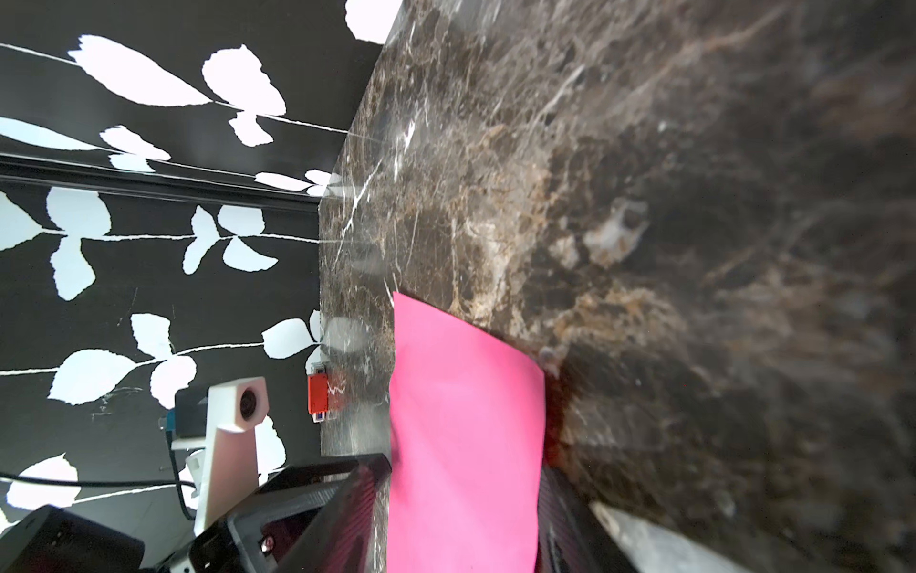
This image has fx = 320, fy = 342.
Advance the TCP 3 inches along its approach direction: would it remain short of the pink sheet located at (469, 422)?
[1] Yes
[2] No
[2]
The gripper needs to line up with the pink sheet located at (469, 422); what side-to-side move does that take in inches?
0.2 inches to the right.
